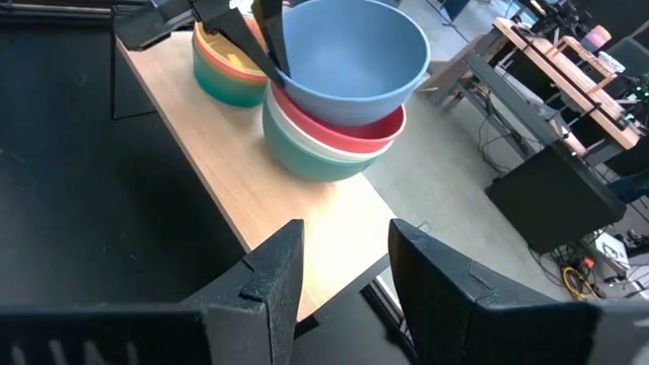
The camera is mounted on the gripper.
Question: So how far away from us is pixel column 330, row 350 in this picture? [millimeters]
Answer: The depth is 440 millimeters.

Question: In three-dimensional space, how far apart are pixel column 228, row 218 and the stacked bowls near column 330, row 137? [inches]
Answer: 5.0 inches

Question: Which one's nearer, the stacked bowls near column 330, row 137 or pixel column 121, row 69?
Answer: The nearer one is the stacked bowls near column 330, row 137.

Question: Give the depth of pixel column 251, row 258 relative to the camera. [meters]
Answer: Approximately 0.076 meters.

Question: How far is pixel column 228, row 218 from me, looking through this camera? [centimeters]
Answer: Roughly 32.6 centimeters from the viewpoint.

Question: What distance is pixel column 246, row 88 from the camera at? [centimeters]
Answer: Estimated at 38.7 centimeters.

